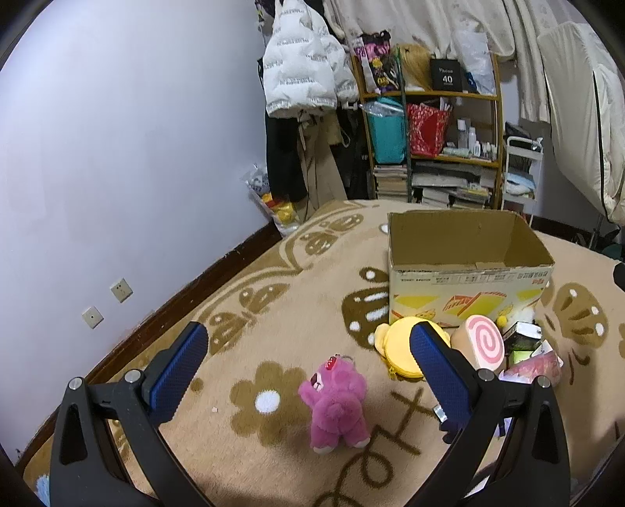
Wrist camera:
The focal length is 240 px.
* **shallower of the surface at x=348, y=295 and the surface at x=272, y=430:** The surface at x=272, y=430
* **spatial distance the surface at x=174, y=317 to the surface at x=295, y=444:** 1088 mm
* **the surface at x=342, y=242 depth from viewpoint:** 517 mm
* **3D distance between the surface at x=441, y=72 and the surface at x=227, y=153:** 1140 mm
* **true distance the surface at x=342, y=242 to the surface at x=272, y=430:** 389 mm
